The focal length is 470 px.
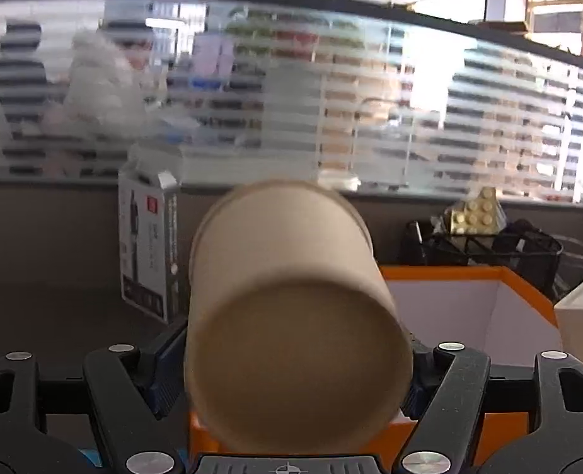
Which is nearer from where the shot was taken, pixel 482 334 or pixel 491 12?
pixel 482 334

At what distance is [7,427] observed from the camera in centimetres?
6.4

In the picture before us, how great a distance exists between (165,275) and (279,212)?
35.8cm

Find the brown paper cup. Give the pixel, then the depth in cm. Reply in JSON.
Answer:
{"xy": [295, 326], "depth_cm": 9.5}

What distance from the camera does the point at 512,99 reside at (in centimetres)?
53.0

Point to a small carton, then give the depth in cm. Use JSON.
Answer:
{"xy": [150, 243], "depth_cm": 44.8}

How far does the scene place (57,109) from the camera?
0.442 m

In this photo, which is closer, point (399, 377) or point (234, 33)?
point (399, 377)

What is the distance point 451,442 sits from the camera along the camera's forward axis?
65 mm

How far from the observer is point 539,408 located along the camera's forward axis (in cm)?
7.1

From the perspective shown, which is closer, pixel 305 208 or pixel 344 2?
pixel 305 208

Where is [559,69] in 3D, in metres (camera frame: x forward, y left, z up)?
(0.527, -0.360, 0.220)

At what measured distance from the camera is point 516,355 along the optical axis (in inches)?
14.88

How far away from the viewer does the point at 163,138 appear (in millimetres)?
475

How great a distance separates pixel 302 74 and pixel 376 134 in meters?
0.108

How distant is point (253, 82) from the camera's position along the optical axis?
47.2 centimetres

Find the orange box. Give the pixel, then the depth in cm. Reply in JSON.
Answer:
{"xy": [478, 313], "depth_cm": 42.8}

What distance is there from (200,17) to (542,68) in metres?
0.431

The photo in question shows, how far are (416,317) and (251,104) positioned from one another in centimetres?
27.3

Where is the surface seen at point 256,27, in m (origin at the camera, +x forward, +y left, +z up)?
(0.451, 0.037, 0.216)
